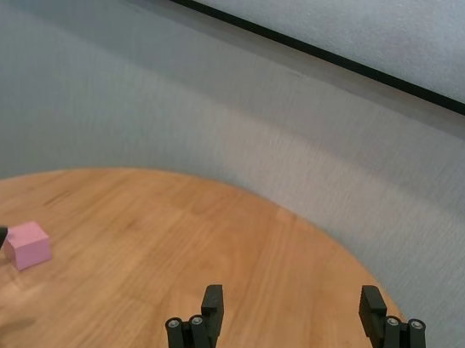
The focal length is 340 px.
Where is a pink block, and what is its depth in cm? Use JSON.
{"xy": [28, 245], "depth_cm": 32.1}
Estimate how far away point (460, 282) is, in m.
0.480
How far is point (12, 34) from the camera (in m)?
0.711
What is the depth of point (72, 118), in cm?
73.0
